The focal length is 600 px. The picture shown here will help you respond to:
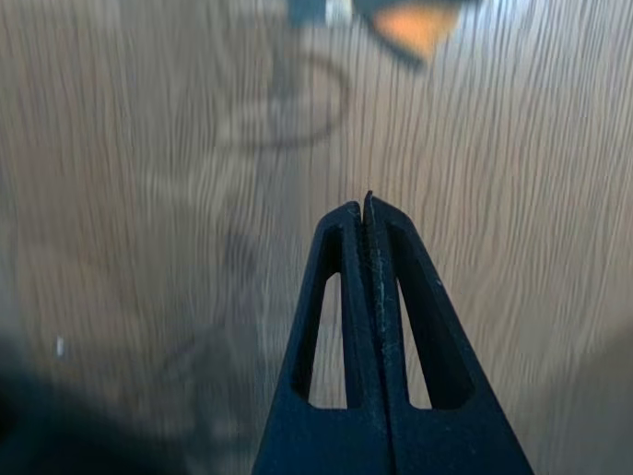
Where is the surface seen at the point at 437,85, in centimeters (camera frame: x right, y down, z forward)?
(8.8, -11.2, 43.5)

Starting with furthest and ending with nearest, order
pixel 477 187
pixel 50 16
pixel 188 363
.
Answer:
pixel 188 363 > pixel 477 187 > pixel 50 16

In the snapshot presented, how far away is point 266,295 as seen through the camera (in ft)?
1.675

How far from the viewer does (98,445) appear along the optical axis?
53.5cm

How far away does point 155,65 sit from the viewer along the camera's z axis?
0.427m

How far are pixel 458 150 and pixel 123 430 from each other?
1.357 feet

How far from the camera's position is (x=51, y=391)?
1.827ft

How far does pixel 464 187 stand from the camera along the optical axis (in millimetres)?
469

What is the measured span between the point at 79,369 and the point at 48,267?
0.107m

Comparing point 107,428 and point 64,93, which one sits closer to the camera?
point 64,93

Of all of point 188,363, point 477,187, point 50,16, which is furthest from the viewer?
point 188,363

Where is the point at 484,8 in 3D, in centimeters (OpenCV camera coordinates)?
(11.6, -16.0, 41.2)

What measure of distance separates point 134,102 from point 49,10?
0.083 meters

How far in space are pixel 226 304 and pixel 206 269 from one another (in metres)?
0.037

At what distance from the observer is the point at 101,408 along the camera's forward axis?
0.564 m

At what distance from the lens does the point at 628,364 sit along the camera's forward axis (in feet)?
1.792

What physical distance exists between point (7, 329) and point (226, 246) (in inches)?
8.63

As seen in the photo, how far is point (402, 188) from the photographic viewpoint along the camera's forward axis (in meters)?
0.471

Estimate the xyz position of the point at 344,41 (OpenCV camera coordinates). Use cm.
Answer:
(1.9, -14.0, 42.2)

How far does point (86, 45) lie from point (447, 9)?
0.834 ft

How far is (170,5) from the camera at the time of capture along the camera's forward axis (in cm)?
41.0

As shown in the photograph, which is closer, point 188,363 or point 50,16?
point 50,16
